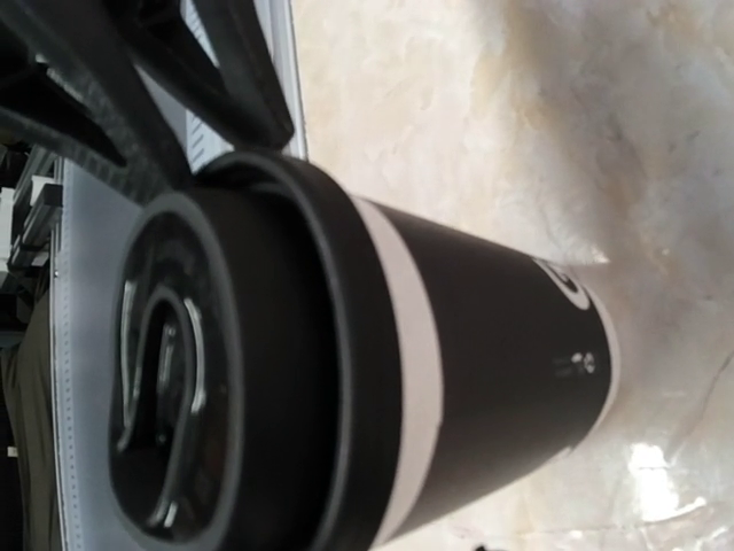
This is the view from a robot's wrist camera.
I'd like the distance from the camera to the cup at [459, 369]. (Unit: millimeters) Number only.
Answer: 95
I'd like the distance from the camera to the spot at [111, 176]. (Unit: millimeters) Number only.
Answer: 126
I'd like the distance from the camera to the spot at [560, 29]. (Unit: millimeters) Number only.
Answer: 185
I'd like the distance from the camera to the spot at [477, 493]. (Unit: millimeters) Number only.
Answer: 109
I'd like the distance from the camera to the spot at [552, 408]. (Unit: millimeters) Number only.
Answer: 123
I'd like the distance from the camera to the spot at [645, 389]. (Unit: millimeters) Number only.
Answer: 157
